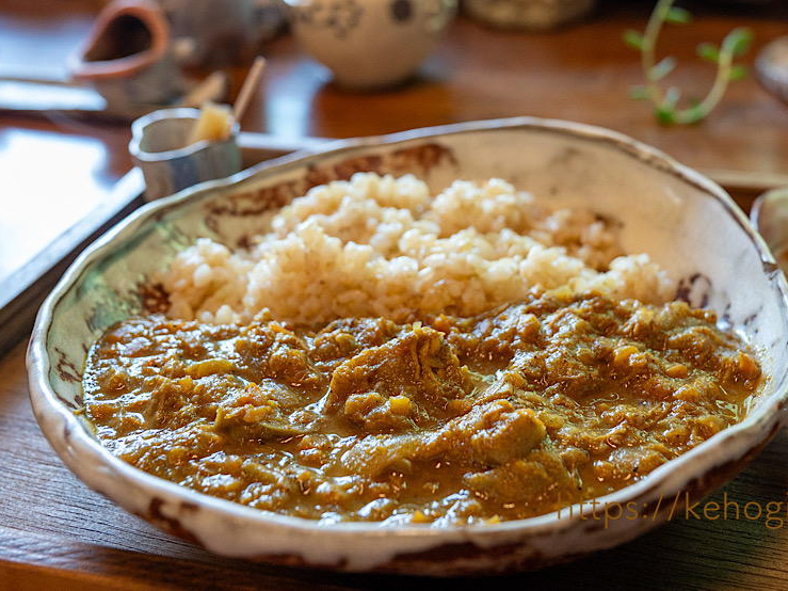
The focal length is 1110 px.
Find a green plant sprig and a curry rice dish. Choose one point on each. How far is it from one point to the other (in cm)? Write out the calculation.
Green plant sprig: pixel (739, 36), depth ~ 54.3 cm
Curry rice dish: pixel (415, 361), depth ~ 32.1 cm
Gap in the image plane ~ 19.9 cm
Depth gap = 54.3 - 32.1 = 22.2 cm
Distance = sqrt(gap in the image plane**2 + depth gap**2) = sqrt(19.9**2 + 22.2**2) = 29.8 cm
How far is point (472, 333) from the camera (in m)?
0.341
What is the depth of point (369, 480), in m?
0.291
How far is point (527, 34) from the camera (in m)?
0.691
